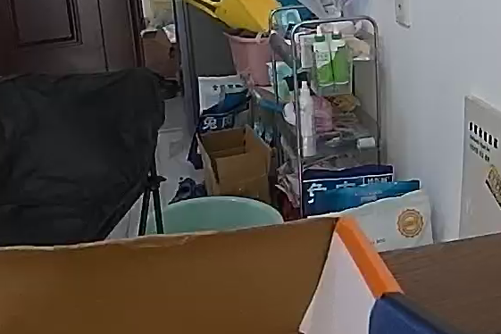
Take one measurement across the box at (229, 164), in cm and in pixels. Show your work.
Physical size ≈ 21.4 cm
Edges: (204, 164), (271, 164)
Apparent size = 271 - 204 = 67 px
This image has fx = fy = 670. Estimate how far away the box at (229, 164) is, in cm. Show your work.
Depth = focal length × physical size / apparent size = 670 × 21.4 / 67 = 214.0 cm
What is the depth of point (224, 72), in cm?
277.3
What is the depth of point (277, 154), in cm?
203.8
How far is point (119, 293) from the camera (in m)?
0.310
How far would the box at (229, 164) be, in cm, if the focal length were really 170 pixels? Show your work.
Depth = focal length × physical size / apparent size = 170 × 21.4 / 67 = 54.3 cm
